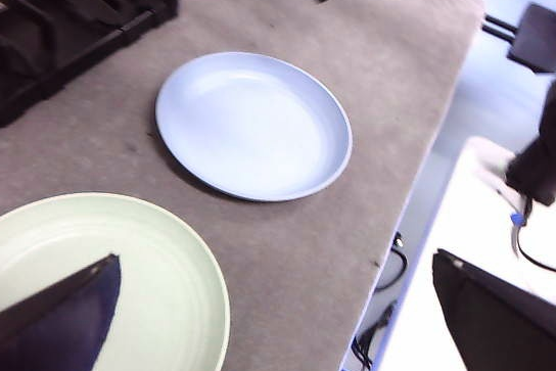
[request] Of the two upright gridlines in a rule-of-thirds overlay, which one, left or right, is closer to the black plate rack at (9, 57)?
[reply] left
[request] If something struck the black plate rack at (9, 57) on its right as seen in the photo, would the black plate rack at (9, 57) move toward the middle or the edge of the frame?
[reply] the edge
